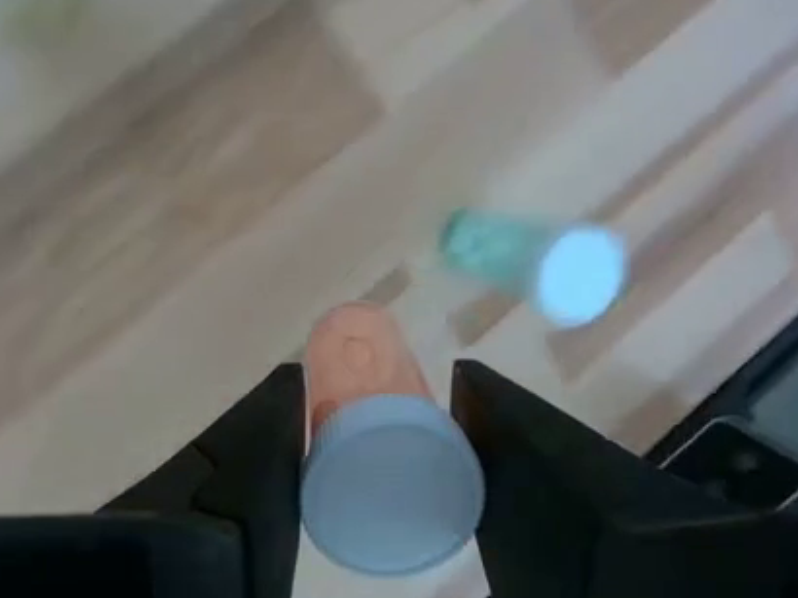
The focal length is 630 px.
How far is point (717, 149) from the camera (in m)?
0.245
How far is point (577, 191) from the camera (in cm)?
23.1
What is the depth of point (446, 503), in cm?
8.5
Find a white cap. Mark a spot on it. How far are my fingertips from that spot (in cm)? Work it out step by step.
Where the fingertips would meet: pixel (376, 393), depth ≈ 11.0 cm
White cap: pixel (392, 472), depth ≈ 8.4 cm
Forward = object depth − fingertip depth = 8.4 − 11.0 = -2.6 cm
Right of the fingertips ≈ 0.0 cm
Down from the fingertips ≈ 0.6 cm
Straight-line distance = √(forward² + right² + down²) = √((-2.6)² + 0.0² + 0.6²) = 2.7 cm
